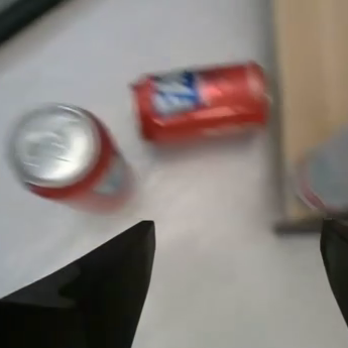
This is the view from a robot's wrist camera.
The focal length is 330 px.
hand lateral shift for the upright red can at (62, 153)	9.8 centimetres left
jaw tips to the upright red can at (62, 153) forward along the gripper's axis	9.5 centimetres
